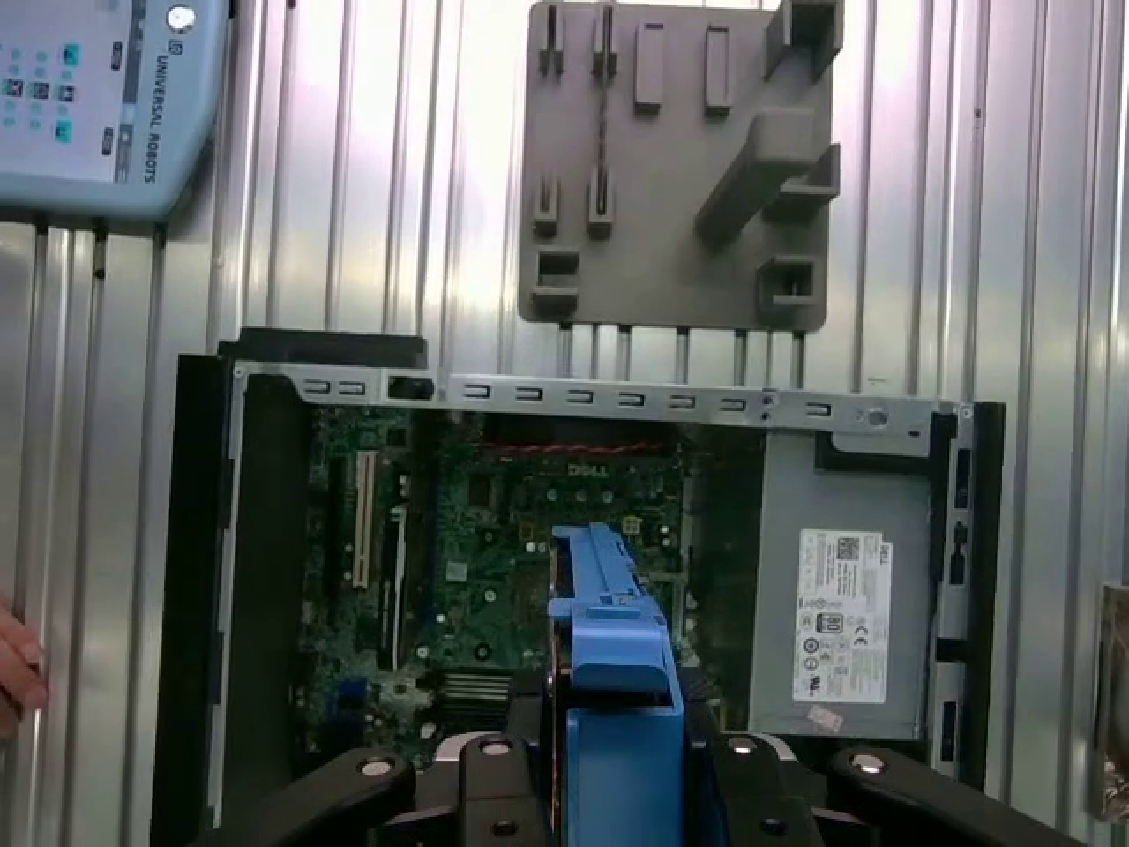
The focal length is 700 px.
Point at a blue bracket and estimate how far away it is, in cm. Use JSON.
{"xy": [625, 722], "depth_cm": 12.8}
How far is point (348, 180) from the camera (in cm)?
47.7
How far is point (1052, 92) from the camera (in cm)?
48.5
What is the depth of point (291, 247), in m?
0.47
